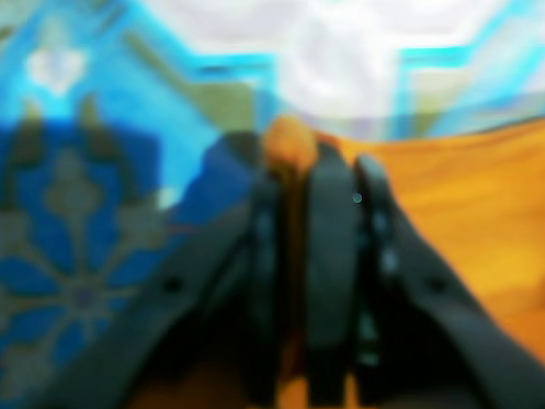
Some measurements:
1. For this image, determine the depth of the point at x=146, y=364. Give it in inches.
about 2.9 inches
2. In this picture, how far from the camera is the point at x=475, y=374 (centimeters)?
about 6.8 centimeters
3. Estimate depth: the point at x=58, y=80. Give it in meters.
about 0.136 meters
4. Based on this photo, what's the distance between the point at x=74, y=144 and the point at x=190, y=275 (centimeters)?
about 6.3 centimeters
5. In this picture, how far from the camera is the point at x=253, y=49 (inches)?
about 5.5 inches
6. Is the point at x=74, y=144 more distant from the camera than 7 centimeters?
yes
